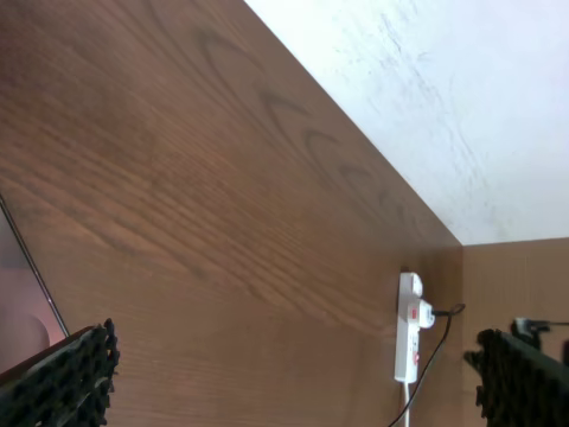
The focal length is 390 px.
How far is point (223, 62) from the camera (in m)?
0.452
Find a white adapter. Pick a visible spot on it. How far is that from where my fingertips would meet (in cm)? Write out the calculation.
Where the fingertips would meet: pixel (302, 350), depth ≈ 9.5 cm
White adapter: pixel (415, 310), depth ≈ 72.4 cm
Ahead = object depth - fingertip depth = 72.4 - 9.5 = 62.9 cm
Right of the fingertips ≈ 20.6 cm
Down from the fingertips ≈ 14.7 cm
Distance = √(ahead² + right² + down²) = √(62.9² + 20.6² + 14.7²) = 67.8 cm
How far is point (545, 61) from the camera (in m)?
0.518
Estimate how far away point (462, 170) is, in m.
0.798
